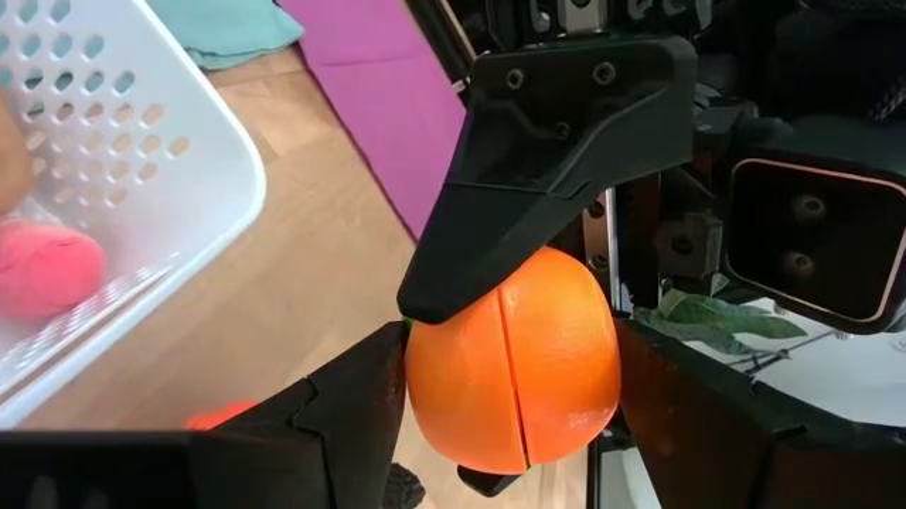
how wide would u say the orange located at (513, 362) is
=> 4.8 centimeters
